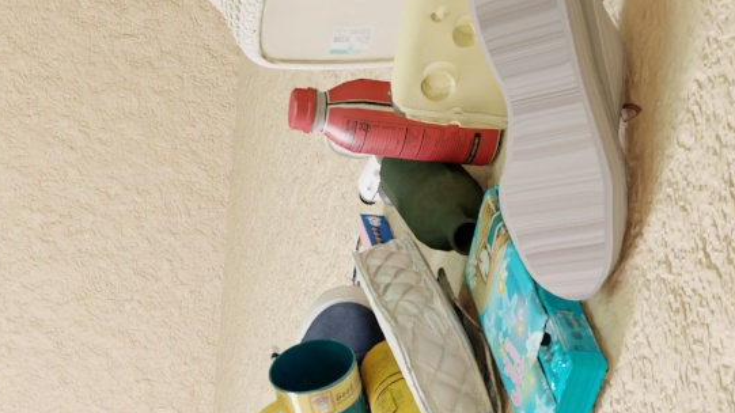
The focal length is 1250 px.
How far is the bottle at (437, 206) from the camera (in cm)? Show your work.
Endpoints: (378, 191), (484, 191)
Physical size ≈ 9.3 cm
Apparent size = 484 − 378 = 106 px
Distance from the camera = focal length × physical size ÷ apparent size = 1250 × 9.3 ÷ 106 = 109.7 cm
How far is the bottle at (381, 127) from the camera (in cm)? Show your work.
Endpoints: (287, 114), (502, 131)
Physical size ≈ 18.1 cm
Apparent size = √((502 − 287)² + (131 − 114)²) = 216 px
Distance from the camera = focal length × physical size ÷ apparent size = 1250 × 18.1 ÷ 216 = 104.7 cm
